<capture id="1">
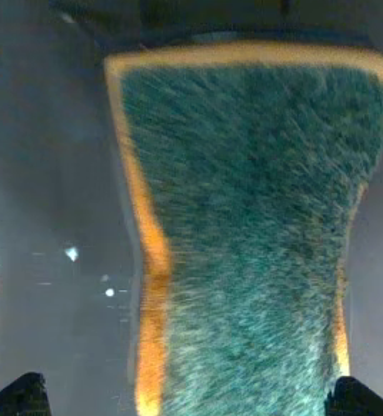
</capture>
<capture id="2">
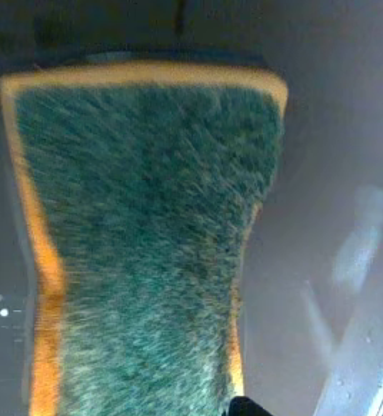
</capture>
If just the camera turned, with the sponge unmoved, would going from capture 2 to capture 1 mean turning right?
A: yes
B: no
B
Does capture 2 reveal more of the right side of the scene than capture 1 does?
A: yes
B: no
A
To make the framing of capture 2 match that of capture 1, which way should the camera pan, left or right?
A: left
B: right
A
